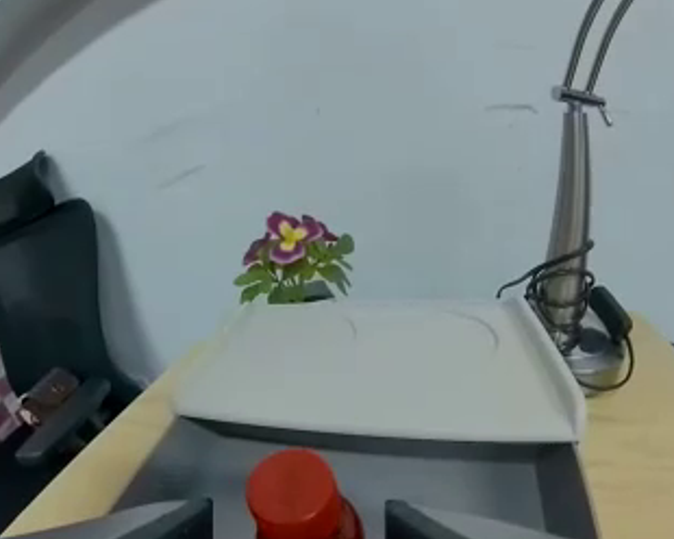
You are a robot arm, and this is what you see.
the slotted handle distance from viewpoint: No slotted handle in this image.
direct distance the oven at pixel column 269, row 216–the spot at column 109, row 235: Not in this picture.
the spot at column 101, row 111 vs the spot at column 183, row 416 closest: The spot at column 183, row 416.
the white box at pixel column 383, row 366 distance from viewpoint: 21 centimeters.
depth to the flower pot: 31 centimeters.
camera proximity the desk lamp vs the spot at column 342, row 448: The spot at column 342, row 448.
